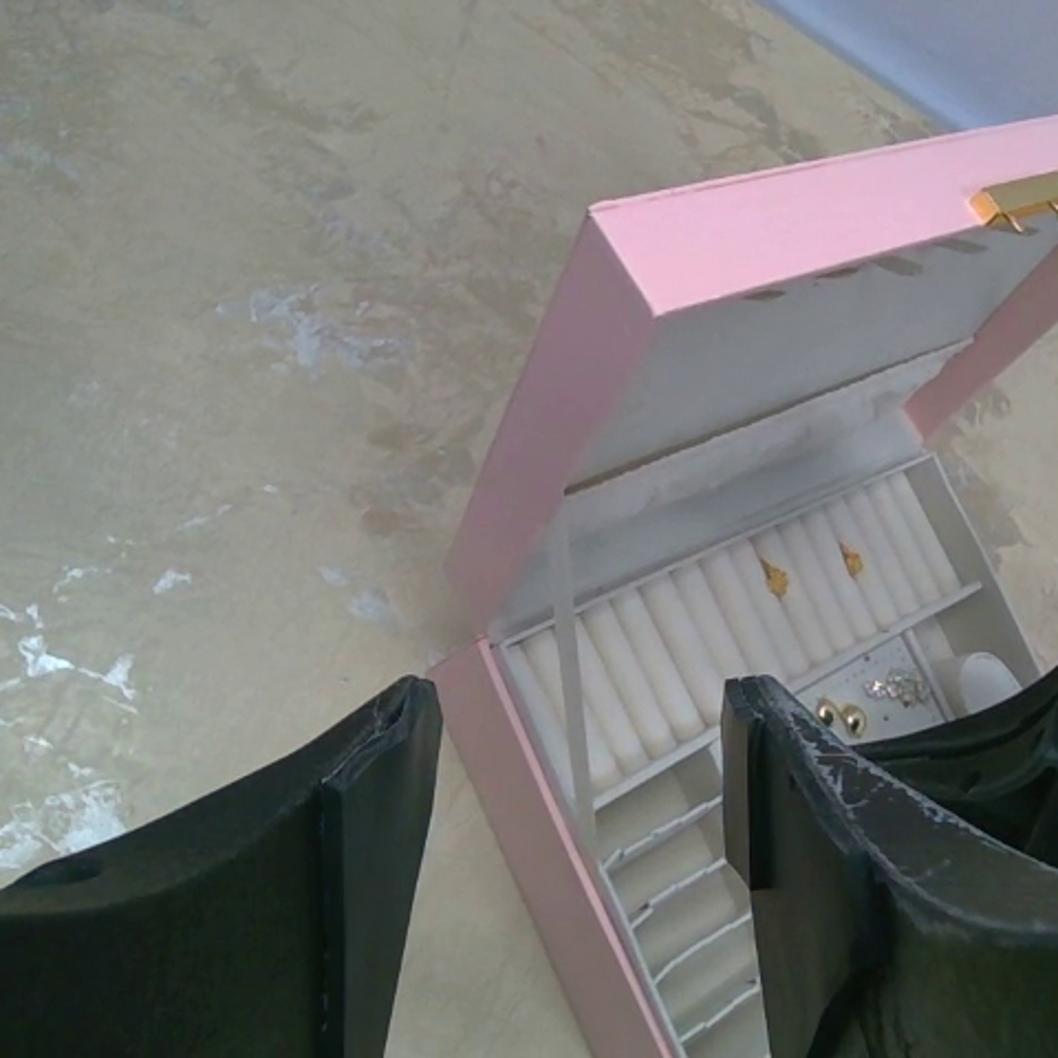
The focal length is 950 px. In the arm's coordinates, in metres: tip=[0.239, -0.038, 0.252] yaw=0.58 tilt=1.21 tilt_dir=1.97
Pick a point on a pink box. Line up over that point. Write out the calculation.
Pink box: pixel (715, 530)
Where the gripper would land: (348, 800)
Error right in the image ≈ 0.117 m
Error up in the image ≈ 0.099 m
Image right, in the arm's axes = (cos(yaw), sin(yaw)) = (cos(0.58), sin(0.58)) = (0.836, 0.548)
Image up, in the arm's axes = (-sin(yaw), cos(yaw)) = (-0.548, 0.836)
Move = error right × image right + error up × image up = 0.117 × (0.836, 0.548) + 0.099 × (-0.548, 0.836) = (0.044, 0.147) m
Goal = tip + move = (0.239, -0.038) + (0.044, 0.147) = (0.283, 0.109) m
Length of the move = √(0.044² + 0.147²) = 0.153 m
Lined up before the move (within 0.02 m)? 0.153 ≥ 0.02, so no
